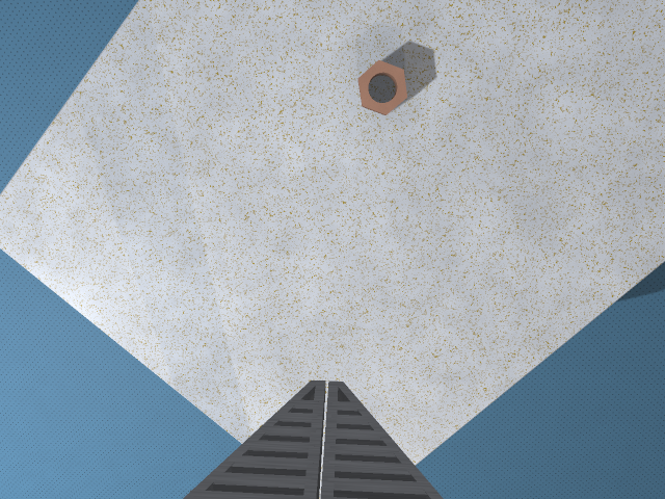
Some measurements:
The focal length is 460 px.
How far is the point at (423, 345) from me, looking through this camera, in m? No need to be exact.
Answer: 0.46
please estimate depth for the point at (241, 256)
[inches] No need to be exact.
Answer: 18
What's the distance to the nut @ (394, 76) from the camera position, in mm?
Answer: 379
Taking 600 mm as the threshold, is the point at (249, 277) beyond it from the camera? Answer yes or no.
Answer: No.
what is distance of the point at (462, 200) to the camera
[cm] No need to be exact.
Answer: 42
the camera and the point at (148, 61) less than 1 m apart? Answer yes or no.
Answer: Yes.
